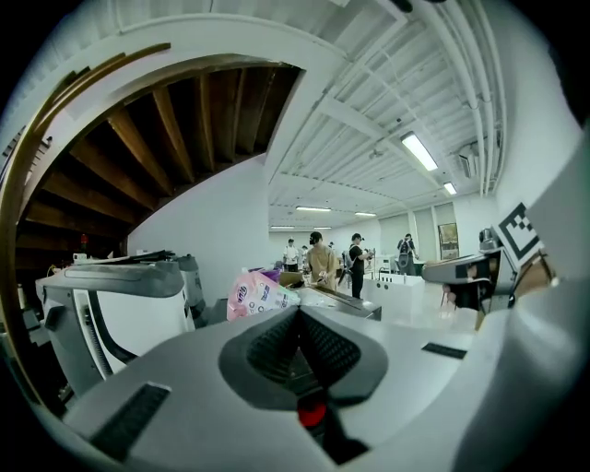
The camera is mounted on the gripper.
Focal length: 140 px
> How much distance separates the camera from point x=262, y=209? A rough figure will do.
around 1.8 meters
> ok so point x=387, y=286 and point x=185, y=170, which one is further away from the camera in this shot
point x=387, y=286
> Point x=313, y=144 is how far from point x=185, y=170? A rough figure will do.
around 1.7 meters
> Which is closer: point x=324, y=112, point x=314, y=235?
point x=324, y=112
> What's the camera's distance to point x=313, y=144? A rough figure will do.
around 1.8 meters
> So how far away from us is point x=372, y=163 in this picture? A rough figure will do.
around 2.2 meters
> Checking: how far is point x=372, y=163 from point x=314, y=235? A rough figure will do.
around 1.8 meters
